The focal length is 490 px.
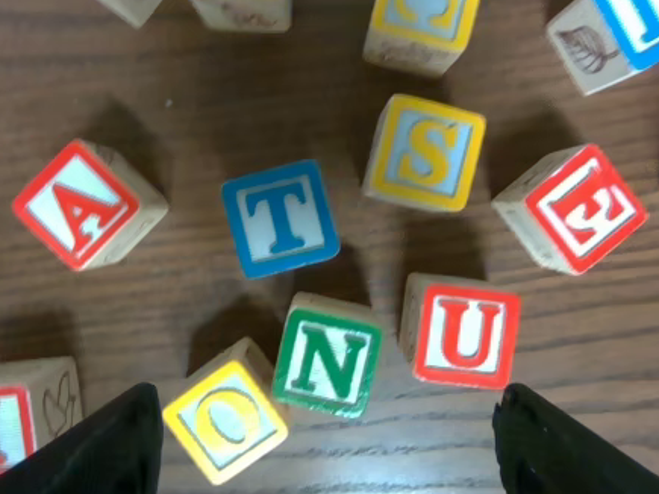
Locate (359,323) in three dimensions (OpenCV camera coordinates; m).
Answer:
(0.009, 0.023, 0.151)

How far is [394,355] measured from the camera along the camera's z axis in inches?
7.17

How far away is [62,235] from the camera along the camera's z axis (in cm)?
14.6

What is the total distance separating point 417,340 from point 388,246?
0.040 meters

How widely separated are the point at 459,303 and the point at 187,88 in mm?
119

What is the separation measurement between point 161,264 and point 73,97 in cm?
6.7

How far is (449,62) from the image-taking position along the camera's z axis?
15.8 cm

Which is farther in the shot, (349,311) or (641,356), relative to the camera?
(641,356)

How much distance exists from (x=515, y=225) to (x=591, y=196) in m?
0.028

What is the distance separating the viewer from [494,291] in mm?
151

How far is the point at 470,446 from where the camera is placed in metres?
0.185

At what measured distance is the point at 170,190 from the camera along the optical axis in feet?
0.577

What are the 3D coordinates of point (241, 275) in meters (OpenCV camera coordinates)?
(-0.032, 0.010, 0.178)

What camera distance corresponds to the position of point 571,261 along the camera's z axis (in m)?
0.151

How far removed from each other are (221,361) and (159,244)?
0.160 ft

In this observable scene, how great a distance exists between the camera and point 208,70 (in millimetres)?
174

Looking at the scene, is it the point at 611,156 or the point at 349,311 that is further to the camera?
the point at 611,156

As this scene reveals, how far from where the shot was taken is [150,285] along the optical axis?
7.00 inches

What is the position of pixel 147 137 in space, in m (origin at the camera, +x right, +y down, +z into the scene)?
(-0.065, -0.039, 0.175)

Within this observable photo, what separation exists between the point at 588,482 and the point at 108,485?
69 millimetres
